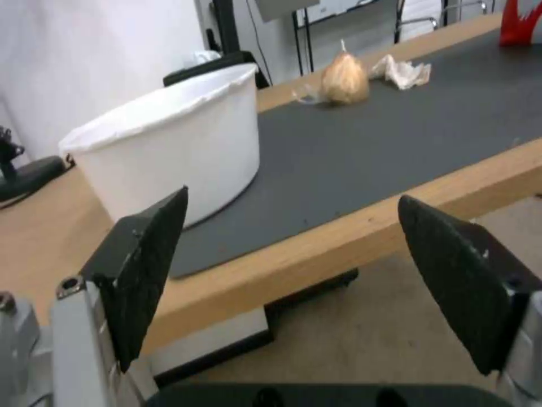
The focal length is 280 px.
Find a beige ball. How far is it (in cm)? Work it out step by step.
Pixel: (345, 81)
Edges: (322, 76), (367, 76)
Apparent size = 367 - 322 = 45 px
Actual size ≈ 7.6 cm
Depth = focal length × actual size / apparent size = 280 × 7.6 / 45 = 47.3 cm
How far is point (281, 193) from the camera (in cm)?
29.8
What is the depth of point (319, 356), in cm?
103.4
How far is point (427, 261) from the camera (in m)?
0.105
